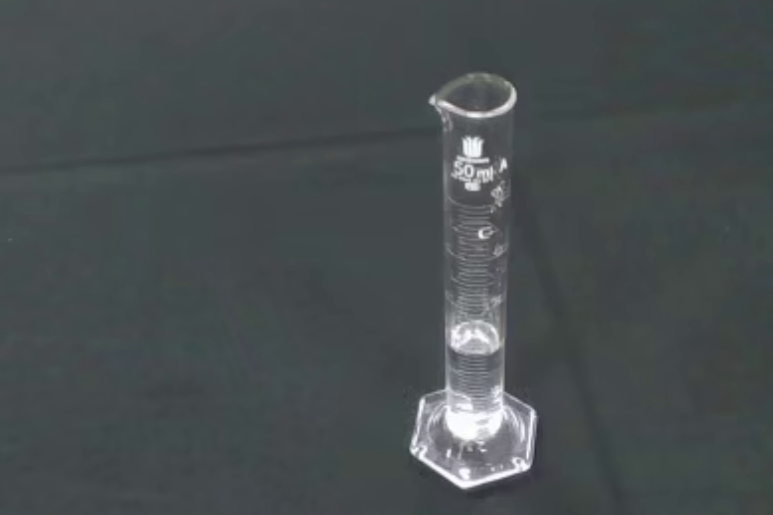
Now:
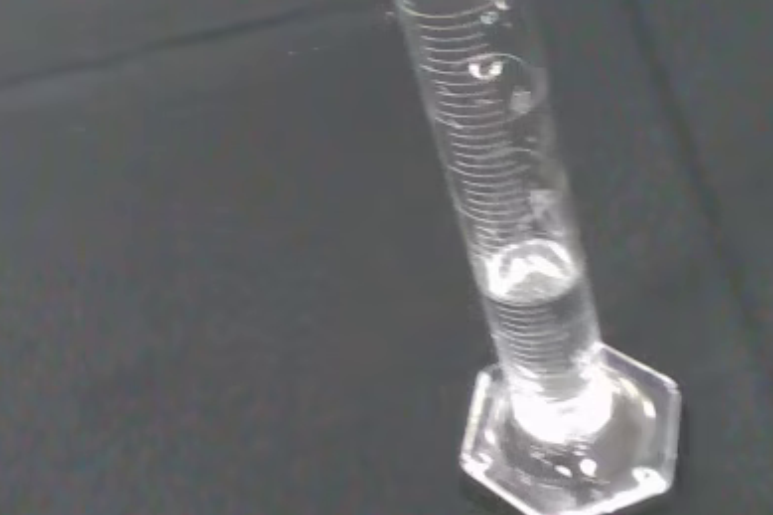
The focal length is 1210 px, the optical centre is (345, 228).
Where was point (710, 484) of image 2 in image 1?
[553, 468]
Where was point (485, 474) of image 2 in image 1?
[425, 456]
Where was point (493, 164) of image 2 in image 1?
[477, 280]
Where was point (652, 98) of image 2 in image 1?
[520, 236]
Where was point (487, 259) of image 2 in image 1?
[452, 328]
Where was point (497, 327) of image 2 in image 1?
[450, 367]
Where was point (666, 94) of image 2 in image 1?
[529, 235]
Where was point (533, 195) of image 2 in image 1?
[492, 298]
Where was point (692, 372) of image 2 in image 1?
[543, 405]
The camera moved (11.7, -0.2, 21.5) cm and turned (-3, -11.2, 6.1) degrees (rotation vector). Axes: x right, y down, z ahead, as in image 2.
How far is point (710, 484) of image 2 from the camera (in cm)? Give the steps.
Same point in image 1: (553, 468)
Lens distortion: small
Without the rotation = (553, 468) rotated by (3, 11.2, -6.1) degrees = (828, 377)
Parallax in x = 828 − 710 = 118 px
Pixels from centre = 828 − 345 = 483 px
Depth = (focal length × move right − pixels from centre × move ahead) ÷ parallax = (1210 × 11.7 − 483 × 21.5) ÷ 118 = (14157 − 10384.5) ÷ 118 = 3772.5 ÷ 118 = 32.0 cm
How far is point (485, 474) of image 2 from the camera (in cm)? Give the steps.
Same point in image 1: (425, 456)
Lens distortion: small
Without the rotation = (425, 456) rotated by (3, 11.2, -6.1) degrees = (688, 375)
Parallax in x = 688 − 485 = 203 px
Pixels from centre = 688 − 345 = 343 px
Depth = (focal length × move right − pixels from centre × move ahead) ÷ parallax = (1210 × 11.7 − 343 × 21.5) ÷ 203 = (14157 − 7374.5) ÷ 203 = 6782.5 ÷ 203 = 33.4 cm
